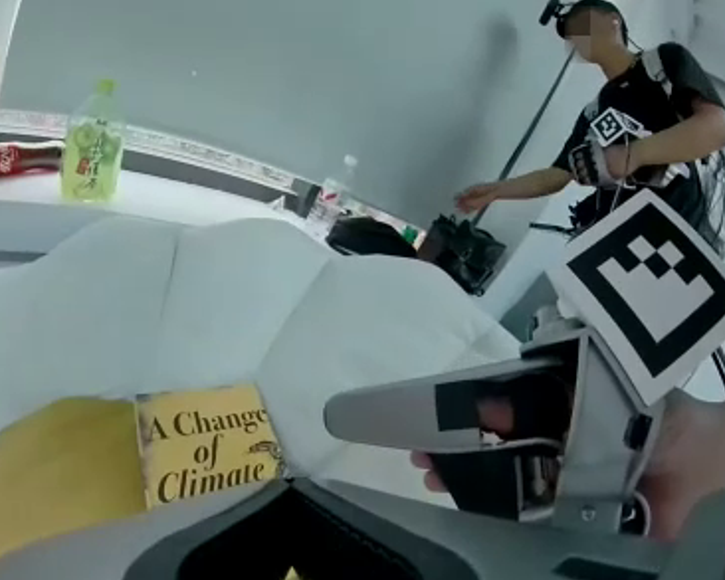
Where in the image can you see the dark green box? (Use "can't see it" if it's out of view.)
can't see it
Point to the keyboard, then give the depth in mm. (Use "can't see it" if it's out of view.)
can't see it
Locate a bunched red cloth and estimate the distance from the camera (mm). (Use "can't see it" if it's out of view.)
can't see it
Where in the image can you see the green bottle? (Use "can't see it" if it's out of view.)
(96, 145)
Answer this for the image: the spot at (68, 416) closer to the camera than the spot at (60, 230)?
yes
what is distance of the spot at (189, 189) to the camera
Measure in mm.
It's 670mm away.
